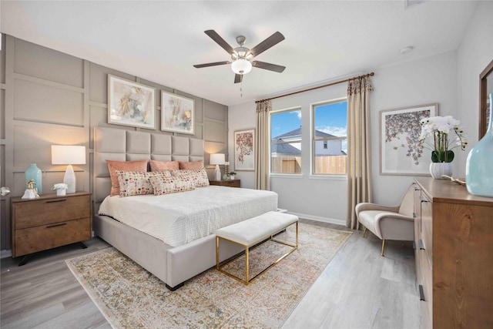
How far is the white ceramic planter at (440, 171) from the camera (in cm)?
193.5
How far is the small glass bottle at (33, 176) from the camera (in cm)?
258.2
